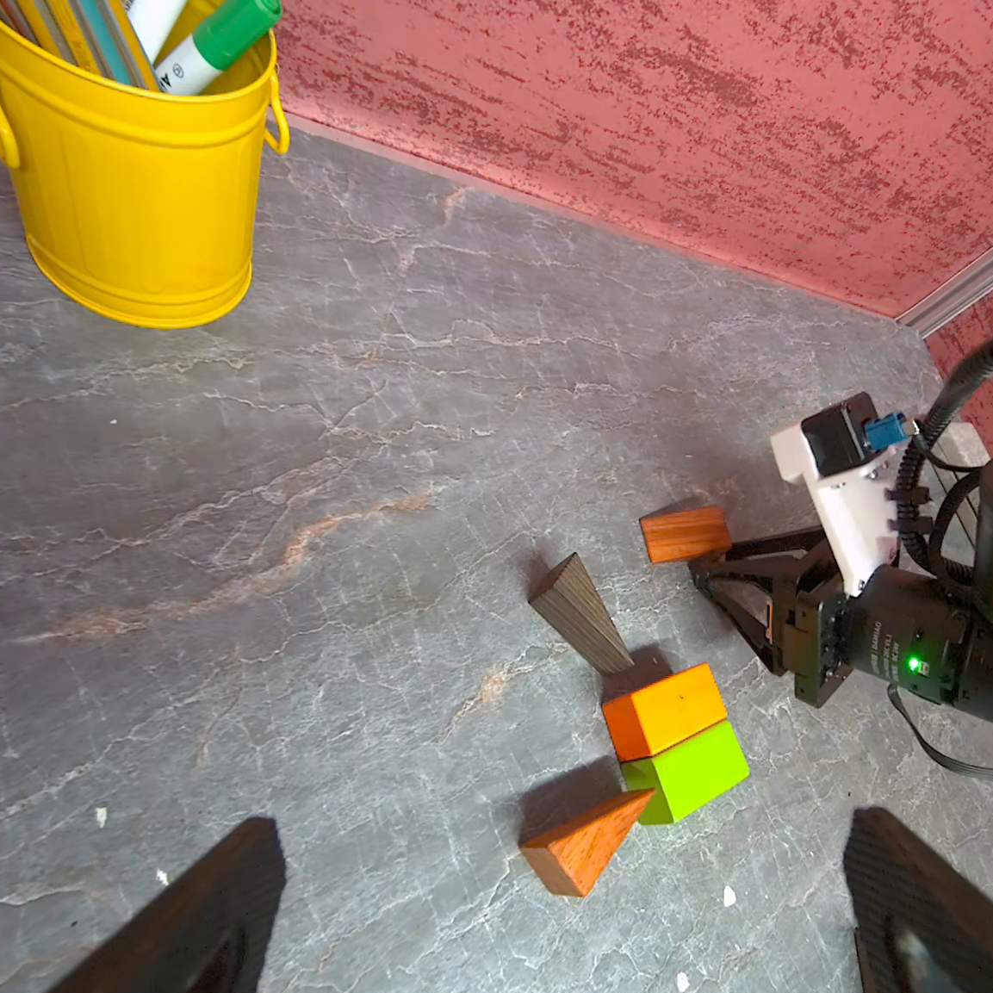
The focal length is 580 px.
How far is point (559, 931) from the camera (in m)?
0.26
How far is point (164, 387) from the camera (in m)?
0.27
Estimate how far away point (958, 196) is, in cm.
63.6
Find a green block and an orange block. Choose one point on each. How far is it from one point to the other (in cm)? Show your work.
Green block: at (701, 766), depth ≈ 30.3 cm
Orange block: at (667, 712), depth ≈ 30.4 cm
Difference across the image ≈ 3.1 cm
Depth difference = 30.4 − 30.3 = 0.1 cm
Straight-line distance = √(difference across the image² + depth difference²) = √(3.1² + 0.1²) = 3.1 cm
